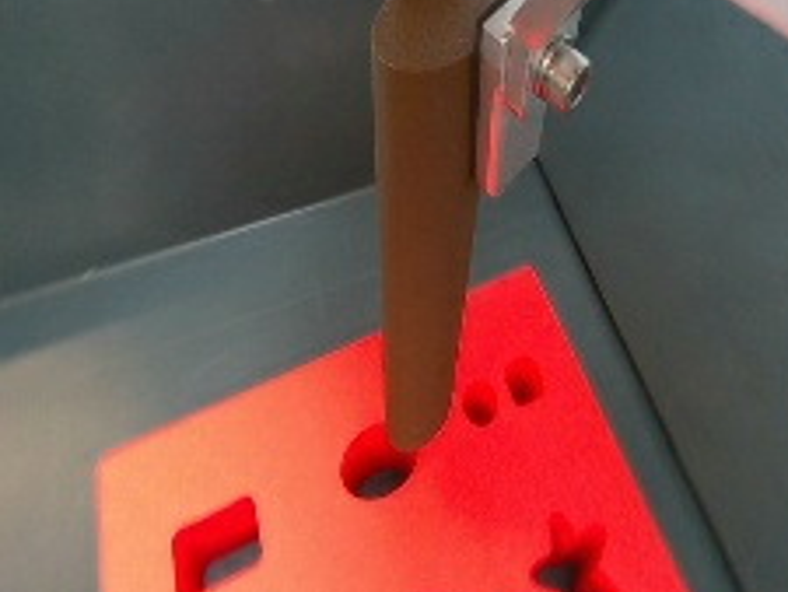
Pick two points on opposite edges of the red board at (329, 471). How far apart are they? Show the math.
True size ≈ 24.4 cm
Edges: (99, 471), (628, 471)
Apparent size = 628 - 99 = 529 px
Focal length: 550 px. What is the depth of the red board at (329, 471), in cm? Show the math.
Depth = focal length × true size / apparent size = 550 × 24.4 / 529 = 25.4 cm
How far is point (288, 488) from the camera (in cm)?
24.6
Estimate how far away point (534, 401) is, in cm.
29.0
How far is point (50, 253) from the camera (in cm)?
33.3
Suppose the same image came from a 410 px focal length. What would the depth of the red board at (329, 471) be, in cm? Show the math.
Depth = focal length × true size / apparent size = 410 × 24.4 / 529 = 18.9 cm
